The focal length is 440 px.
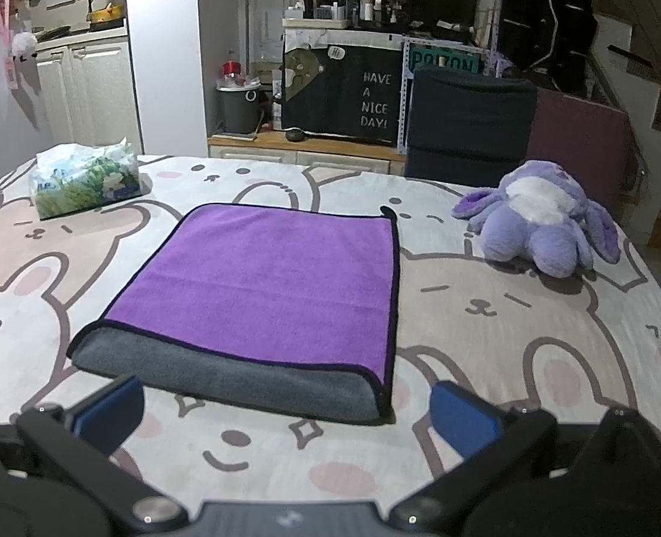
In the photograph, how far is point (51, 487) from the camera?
2.03 inches

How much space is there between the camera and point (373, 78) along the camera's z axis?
6.786 feet

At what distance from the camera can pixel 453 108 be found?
1.210m

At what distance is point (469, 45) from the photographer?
1.870 meters

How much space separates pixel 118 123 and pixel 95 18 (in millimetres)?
685

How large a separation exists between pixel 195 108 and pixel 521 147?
169.9cm

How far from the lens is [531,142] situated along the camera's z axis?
5.754 ft

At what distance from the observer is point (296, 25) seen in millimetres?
1982

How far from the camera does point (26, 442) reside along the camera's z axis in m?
0.069

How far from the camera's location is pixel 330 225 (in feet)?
1.929

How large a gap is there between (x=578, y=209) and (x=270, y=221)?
435mm

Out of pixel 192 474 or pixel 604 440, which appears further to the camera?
pixel 192 474

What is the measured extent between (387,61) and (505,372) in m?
1.947

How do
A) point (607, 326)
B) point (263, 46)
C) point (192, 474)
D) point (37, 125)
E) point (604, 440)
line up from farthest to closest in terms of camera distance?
point (263, 46) > point (37, 125) > point (607, 326) > point (192, 474) > point (604, 440)

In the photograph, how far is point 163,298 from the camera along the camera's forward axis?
1.477ft

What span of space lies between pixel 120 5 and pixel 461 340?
2592mm

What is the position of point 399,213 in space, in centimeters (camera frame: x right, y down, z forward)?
(10.0, -7.9, 63.5)

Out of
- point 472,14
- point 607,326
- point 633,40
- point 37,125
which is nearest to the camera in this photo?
point 607,326

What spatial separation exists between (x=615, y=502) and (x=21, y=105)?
148.4cm

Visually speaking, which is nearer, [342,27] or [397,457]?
[397,457]

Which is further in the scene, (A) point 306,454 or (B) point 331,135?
(B) point 331,135

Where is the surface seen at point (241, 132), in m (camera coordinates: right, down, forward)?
(-0.482, -0.752, 2.340)

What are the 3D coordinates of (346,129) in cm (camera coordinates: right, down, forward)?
(9.0, -72.6, 224.6)
